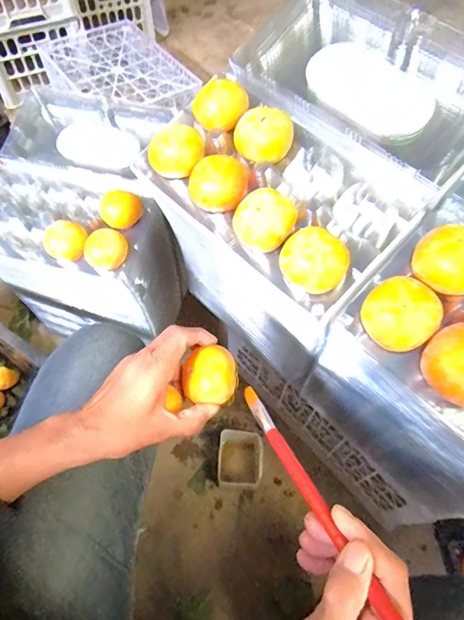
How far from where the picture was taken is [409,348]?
0.317 m

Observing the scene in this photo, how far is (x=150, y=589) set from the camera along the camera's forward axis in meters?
0.634

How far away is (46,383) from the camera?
42.9cm

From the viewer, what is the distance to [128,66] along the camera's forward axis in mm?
1162

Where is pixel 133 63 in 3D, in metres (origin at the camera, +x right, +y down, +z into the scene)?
(-0.288, -0.717, 1.168)

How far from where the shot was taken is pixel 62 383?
42.1 centimetres

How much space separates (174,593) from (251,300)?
0.482 meters

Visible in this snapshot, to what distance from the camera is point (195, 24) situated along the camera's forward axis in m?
1.580

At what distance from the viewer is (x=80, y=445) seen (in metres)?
0.329

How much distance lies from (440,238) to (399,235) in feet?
0.124

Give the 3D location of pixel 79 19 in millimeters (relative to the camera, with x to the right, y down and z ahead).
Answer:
(-451, -858, 1187)

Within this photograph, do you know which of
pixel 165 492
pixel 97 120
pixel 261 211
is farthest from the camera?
pixel 165 492

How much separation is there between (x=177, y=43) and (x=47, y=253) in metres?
1.349

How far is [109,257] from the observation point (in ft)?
1.741

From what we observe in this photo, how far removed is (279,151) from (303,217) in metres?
0.066

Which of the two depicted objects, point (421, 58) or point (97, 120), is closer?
point (421, 58)

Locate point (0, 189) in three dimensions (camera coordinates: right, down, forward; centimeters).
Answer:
(-34.4, -17.8, 59.6)

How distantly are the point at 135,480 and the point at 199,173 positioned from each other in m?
0.324

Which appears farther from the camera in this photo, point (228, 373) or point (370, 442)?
point (370, 442)

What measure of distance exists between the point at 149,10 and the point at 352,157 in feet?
4.583

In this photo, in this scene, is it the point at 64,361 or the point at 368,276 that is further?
the point at 64,361

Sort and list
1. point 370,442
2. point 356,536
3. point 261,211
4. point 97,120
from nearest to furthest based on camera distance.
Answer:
point 356,536
point 261,211
point 370,442
point 97,120

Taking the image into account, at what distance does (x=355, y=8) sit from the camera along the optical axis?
1.370ft
